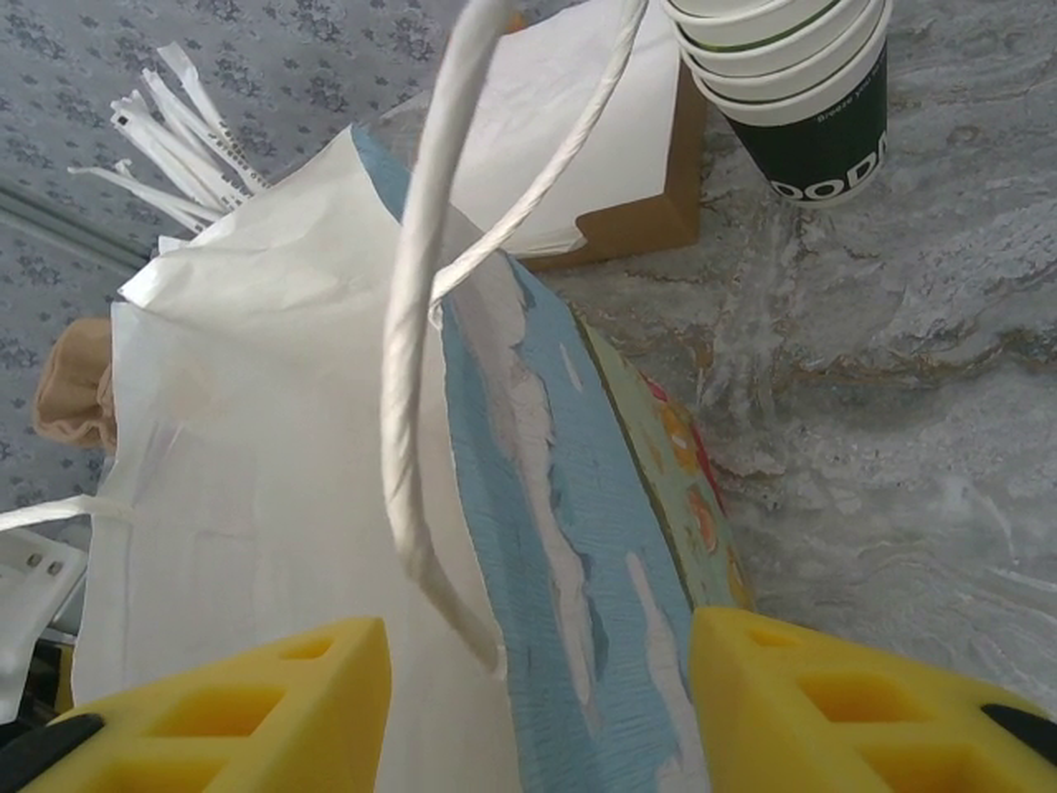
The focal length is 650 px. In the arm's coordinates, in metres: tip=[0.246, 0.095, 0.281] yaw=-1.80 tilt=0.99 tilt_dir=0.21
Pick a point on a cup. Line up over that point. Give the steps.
Cup: pixel (816, 141)
Where the gripper would land: (846, 664)
Gap right in the picture ≈ 0.045 m (measured in the arm's xy plane; from this camera angle, the point appears left of the landing spot)
Gap up in the picture ≈ 0.234 m
Picture right, in the arm's axes = (cos(yaw), sin(yaw)) = (cos(-1.80), sin(-1.80)) = (-0.227, -0.974)
Picture up, in the arm's axes = (-sin(yaw), cos(yaw)) = (0.974, -0.227)
Move = gap right · picture right + gap up · picture up = 0.045 · (-0.227, -0.974) + 0.234 · (0.974, -0.227) = (0.218, -0.097) m
New position = tip + move = (0.246, 0.095) + (0.218, -0.097) = (0.464, -0.002) m
Length of the move = √(0.218² + (-0.097)²) = 0.239 m
Lined up before the move (within 0.02 m)? 0.239 ≥ 0.02, so no
